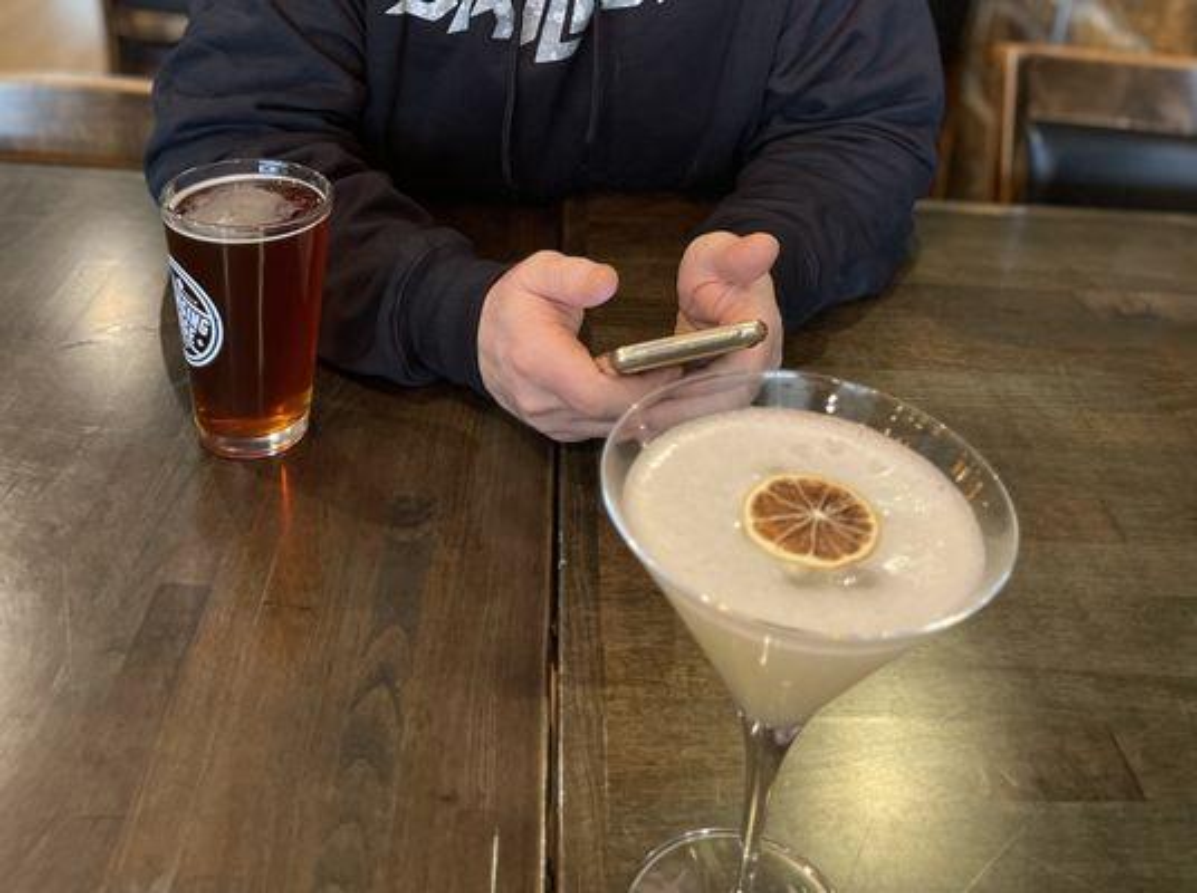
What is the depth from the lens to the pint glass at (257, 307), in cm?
77.5
